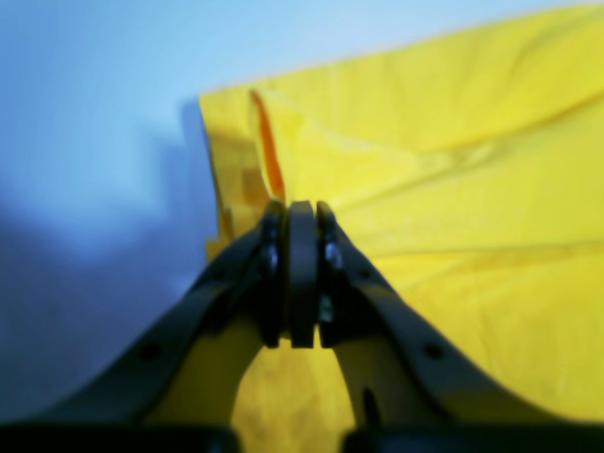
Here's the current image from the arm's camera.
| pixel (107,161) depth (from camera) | 21cm |
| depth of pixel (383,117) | 19cm |
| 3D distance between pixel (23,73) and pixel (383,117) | 23cm |
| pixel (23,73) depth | 22cm |
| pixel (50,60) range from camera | 21cm |
